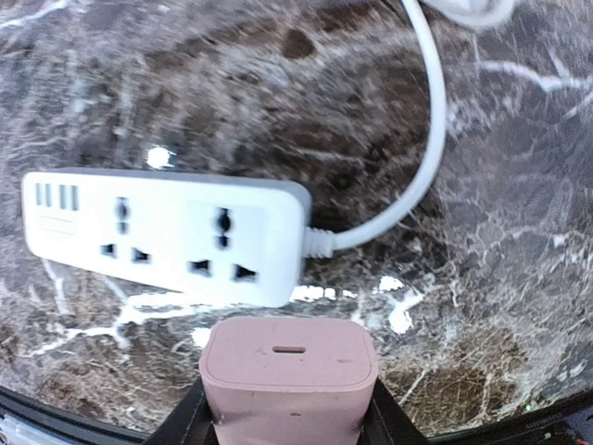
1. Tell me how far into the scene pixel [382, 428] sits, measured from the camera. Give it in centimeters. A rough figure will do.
approximately 6 centimeters
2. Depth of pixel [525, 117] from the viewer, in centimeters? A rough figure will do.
approximately 12 centimeters
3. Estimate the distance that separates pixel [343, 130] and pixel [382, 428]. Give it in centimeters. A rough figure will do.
approximately 12 centimeters
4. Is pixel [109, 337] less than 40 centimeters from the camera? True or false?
true
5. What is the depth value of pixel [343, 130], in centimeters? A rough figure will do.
approximately 14 centimeters
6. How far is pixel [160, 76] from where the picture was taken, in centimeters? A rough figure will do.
approximately 14 centimeters
